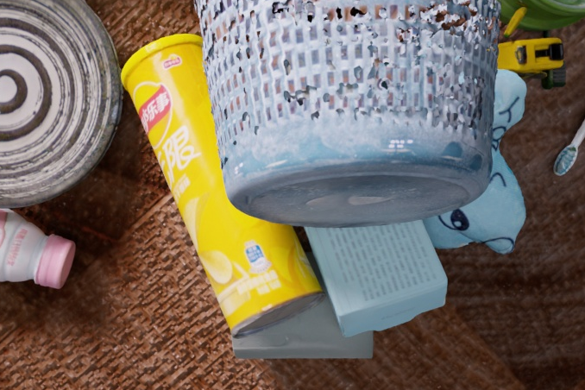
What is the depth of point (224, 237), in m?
0.526
